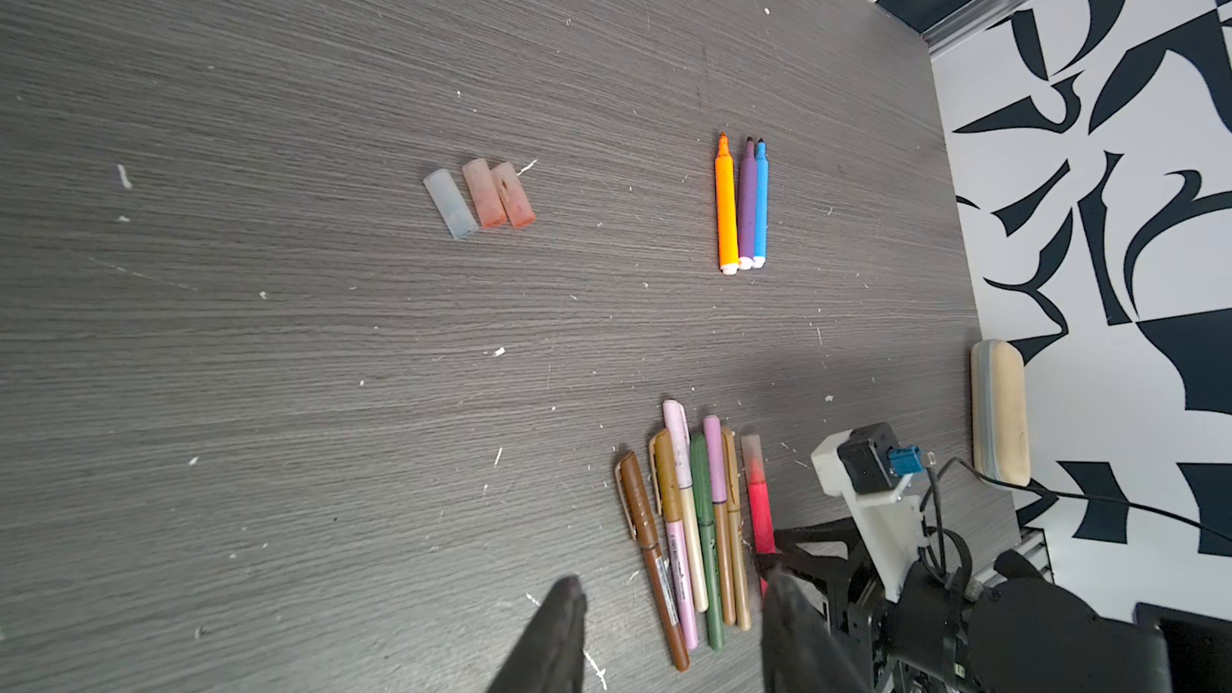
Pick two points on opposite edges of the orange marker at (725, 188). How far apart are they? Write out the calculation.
Real span ≈ 12.0 cm
Edge pixels: (722, 134), (730, 273)
Apparent span = √((730 − 722)² + (273 − 134)²) = 139 px
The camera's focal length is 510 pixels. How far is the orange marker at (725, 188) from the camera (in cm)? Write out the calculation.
Depth = focal length × real span / apparent span = 510 × 12.0 / 139 = 44.0 cm
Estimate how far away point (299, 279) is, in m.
0.254
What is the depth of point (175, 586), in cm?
21.0
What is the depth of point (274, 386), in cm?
24.1
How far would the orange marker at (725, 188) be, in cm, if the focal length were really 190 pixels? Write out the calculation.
Depth = focal length × real span / apparent span = 190 × 12.0 / 139 = 16.4 cm
